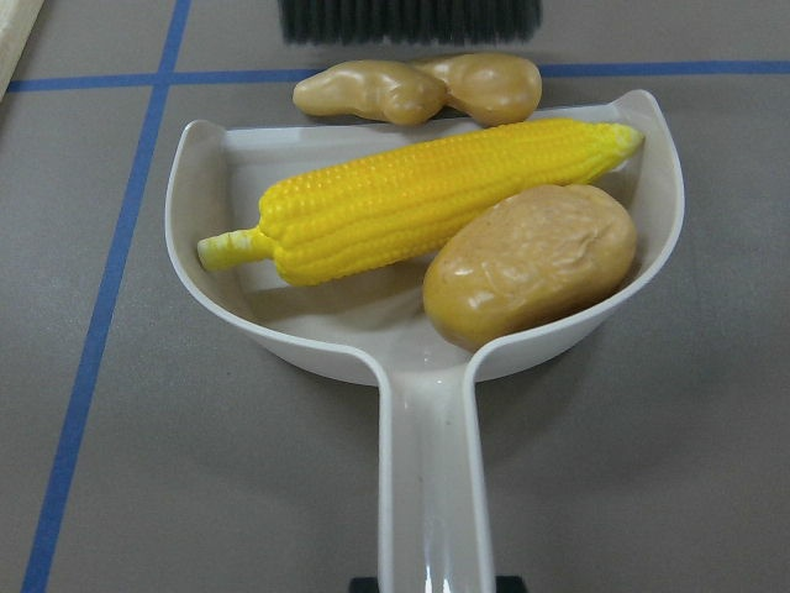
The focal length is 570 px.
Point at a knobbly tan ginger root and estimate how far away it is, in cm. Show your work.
Position in the image: (372, 89)
Edges: (300, 82), (446, 98)
Size in the image = √((446 − 300)² + (98 − 82)²) = 147 px
True size ≈ 8.2 cm
Depth = focal length × true size / size in the image = 570 × 8.2 / 147 = 31.8 cm
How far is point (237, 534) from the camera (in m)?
0.233
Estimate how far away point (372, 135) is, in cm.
30.6
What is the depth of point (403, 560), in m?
0.154
